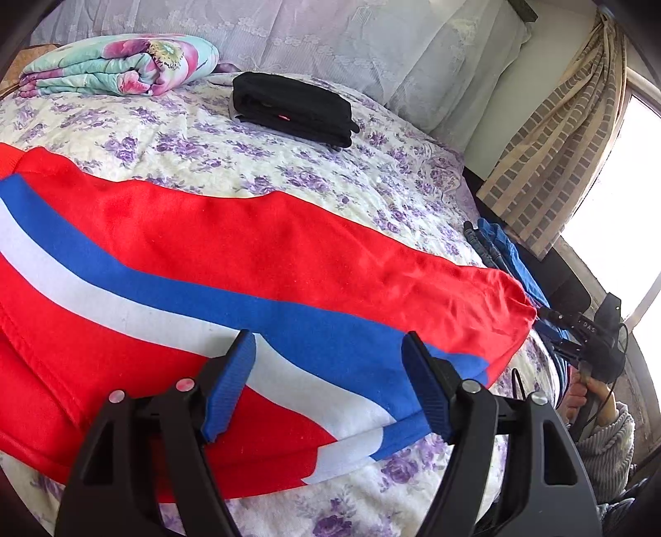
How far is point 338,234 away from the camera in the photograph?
0.207 meters

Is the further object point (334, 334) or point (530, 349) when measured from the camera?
point (530, 349)

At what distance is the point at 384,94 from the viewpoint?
70.4 cm

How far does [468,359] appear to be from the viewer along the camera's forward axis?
6.92 inches

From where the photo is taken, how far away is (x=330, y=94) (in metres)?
0.483

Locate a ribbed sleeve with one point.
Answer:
(607, 446)

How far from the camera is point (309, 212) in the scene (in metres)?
0.206

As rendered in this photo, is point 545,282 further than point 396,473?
Yes

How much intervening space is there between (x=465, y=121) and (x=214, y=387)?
3.975 feet

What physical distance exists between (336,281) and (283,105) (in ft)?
1.202

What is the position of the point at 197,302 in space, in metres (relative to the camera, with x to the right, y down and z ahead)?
(-0.064, 0.015, 0.113)

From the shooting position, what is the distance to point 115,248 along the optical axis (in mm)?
100

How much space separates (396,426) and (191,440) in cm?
9.4

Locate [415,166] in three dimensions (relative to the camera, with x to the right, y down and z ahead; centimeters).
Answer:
(28.4, -34.1, 74.2)

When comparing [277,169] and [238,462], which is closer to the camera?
[238,462]

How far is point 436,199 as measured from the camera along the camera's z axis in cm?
71.2

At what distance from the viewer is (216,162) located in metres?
0.233

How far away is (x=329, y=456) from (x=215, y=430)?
0.049m
